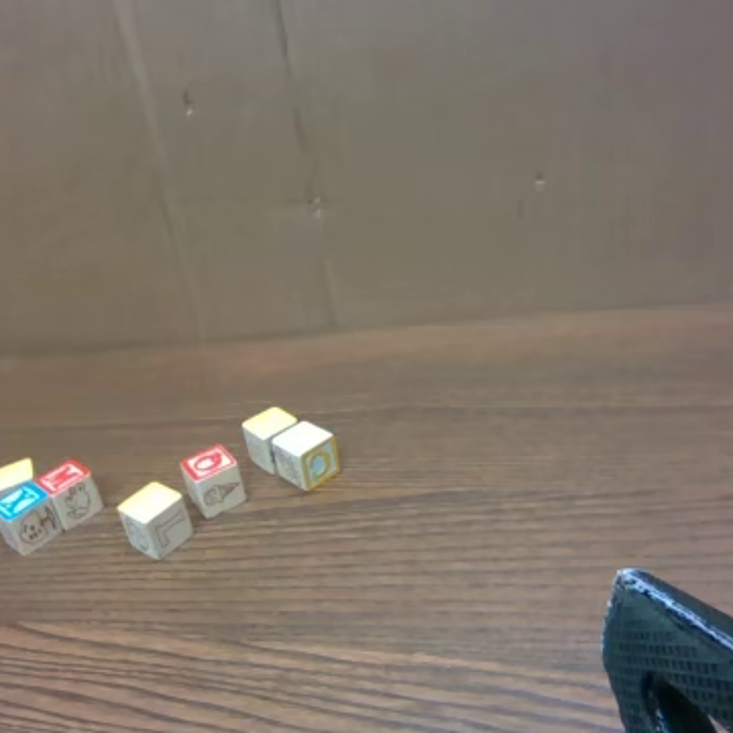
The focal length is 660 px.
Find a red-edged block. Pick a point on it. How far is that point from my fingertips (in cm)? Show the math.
Where the fingertips would meet: at (279, 606), depth ≈ 9.5 cm
Red-edged block: at (68, 481), depth ≈ 44.1 cm
Forward = object depth - fingertip depth = 44.1 - 9.5 = 34.6 cm
Right of the fingertips ≈ -14.2 cm
Down from the fingertips ≈ 4.4 cm
Distance = √(forward² + right² + down²) = √(34.6² + (-14.2)² + 4.4²) = 37.7 cm
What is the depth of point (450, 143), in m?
0.55
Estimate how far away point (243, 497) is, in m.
0.43
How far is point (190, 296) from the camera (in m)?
0.69
